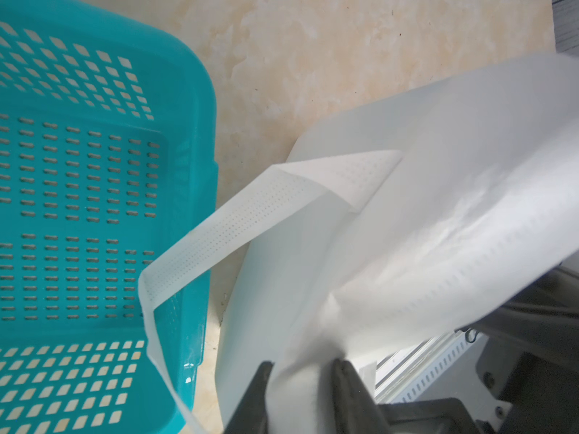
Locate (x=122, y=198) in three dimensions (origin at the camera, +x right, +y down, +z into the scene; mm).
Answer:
(-156, -15, 233)

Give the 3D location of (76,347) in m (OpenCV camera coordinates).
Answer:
(-0.199, 0.114, 0.228)

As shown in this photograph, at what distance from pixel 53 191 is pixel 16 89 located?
0.073m

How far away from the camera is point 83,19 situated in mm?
132

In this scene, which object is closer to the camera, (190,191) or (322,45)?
(190,191)

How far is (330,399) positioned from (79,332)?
0.893 feet

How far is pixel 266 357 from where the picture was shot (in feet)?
0.411

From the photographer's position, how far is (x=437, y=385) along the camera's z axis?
0.416m

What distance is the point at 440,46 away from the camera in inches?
12.68

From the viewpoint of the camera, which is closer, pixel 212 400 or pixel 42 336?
pixel 42 336

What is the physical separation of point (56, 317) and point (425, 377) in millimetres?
517

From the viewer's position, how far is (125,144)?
0.228 m

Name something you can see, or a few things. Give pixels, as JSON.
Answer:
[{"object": "delivery bag", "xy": [431, 225]}]

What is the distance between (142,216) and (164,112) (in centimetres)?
9.5

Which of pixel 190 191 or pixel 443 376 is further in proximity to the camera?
pixel 443 376

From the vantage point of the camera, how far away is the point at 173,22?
232 millimetres

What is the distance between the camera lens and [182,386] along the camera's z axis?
178 millimetres

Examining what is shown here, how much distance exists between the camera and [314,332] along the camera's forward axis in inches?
3.00
